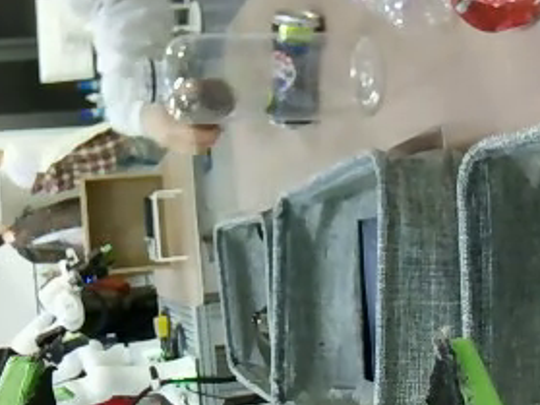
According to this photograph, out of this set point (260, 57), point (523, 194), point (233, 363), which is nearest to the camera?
point (523, 194)

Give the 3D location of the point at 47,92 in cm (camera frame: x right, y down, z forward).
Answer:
(-181.5, -90.7, 554.2)

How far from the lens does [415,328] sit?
452 millimetres

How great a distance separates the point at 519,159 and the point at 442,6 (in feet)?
0.674

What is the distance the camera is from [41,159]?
551.6cm

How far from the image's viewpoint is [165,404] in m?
2.837

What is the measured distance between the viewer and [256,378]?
0.922 m

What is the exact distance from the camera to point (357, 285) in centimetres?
71.6

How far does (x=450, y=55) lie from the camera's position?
54.0 cm

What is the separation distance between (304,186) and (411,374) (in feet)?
0.831

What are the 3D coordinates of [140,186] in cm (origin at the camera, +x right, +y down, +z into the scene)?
(-50.3, -6.0, 271.7)

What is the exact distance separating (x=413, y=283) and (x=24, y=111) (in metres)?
5.541

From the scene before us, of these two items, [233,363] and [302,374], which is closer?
[302,374]

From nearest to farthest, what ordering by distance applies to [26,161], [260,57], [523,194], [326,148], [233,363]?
1. [523,194]
2. [260,57]
3. [326,148]
4. [233,363]
5. [26,161]

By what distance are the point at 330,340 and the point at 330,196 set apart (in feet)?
0.496

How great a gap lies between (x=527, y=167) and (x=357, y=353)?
0.370 m

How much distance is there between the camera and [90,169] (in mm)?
4778

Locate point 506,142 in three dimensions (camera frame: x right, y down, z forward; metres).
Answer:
(0.121, -0.030, 0.347)

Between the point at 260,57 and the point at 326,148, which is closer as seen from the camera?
the point at 260,57

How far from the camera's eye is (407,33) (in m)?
0.605

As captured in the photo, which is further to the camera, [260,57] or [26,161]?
[26,161]

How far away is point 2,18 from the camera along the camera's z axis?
546.4 cm

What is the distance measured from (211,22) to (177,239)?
8.154 feet
